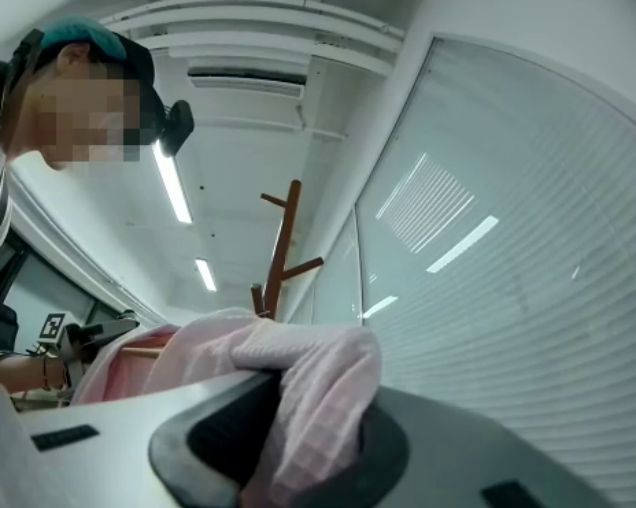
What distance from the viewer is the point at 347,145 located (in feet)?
5.559

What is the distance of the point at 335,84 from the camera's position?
1509 mm

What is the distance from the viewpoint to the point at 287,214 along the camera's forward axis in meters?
0.491

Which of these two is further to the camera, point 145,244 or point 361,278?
point 145,244

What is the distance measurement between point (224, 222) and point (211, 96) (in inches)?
71.08

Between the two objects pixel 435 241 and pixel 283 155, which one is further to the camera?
pixel 283 155

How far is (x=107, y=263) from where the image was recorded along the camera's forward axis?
220.7 centimetres

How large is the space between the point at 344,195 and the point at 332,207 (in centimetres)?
34.2

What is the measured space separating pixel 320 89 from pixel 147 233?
356.6 cm

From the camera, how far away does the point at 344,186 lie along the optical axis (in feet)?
5.355

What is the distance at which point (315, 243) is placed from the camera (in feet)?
7.909

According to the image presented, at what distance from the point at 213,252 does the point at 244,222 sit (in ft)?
3.764

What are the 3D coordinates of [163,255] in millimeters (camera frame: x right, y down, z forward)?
(-3189, -5, 3576)

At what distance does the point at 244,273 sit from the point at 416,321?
12.946 feet

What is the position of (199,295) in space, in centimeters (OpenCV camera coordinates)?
(-278.0, 96.8, 430.4)

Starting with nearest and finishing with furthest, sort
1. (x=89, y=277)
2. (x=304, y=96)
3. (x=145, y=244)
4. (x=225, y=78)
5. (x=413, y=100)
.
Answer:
(x=413, y=100) → (x=225, y=78) → (x=304, y=96) → (x=89, y=277) → (x=145, y=244)

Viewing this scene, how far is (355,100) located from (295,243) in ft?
7.185

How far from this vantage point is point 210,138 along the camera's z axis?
6.161 feet

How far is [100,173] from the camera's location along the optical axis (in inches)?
72.68

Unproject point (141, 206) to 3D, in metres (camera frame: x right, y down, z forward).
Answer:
(-2.658, -0.789, 2.449)

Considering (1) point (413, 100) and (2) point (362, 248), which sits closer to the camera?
(1) point (413, 100)

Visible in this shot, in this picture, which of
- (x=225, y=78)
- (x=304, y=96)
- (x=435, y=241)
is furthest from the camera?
(x=304, y=96)

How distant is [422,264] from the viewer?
660 millimetres
